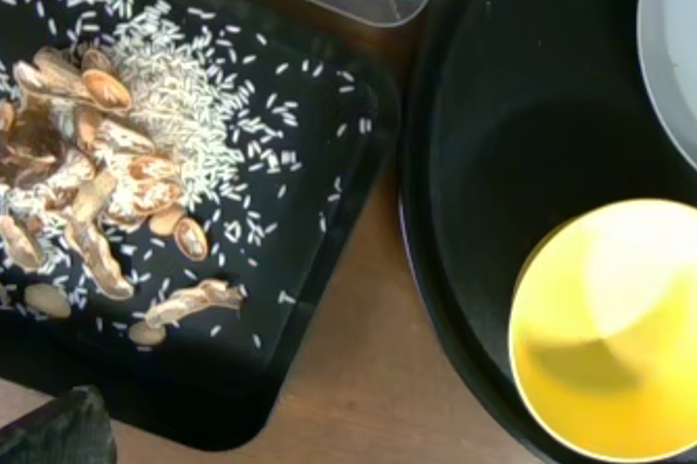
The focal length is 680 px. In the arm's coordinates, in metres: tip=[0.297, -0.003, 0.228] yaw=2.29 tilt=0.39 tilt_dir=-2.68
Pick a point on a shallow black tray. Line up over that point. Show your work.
Shallow black tray: pixel (190, 389)
Where the gripper would land: (396, 213)
Gap right in the image: about -0.098 m
Gap up in the image: about -0.086 m
Image right, in the arm's axes = (cos(yaw), sin(yaw)) = (cos(2.29), sin(2.29)) = (-0.659, 0.752)
Image up, in the arm's axes = (-sin(yaw), cos(yaw)) = (-0.752, -0.659)
Move = gap right * image right + gap up * image up = -0.098 * (-0.659, 0.752) + (-0.086) * (-0.752, -0.659) = (0.129, -0.017) m
Target = tip + move = (0.297, -0.003) + (0.129, -0.017) = (0.426, -0.020) m
Length of the move = sqrt(0.129^2 + (-0.017)^2) = 0.130 m
Already lined up (within 0.02 m)? 0.130 >= 0.02, so no
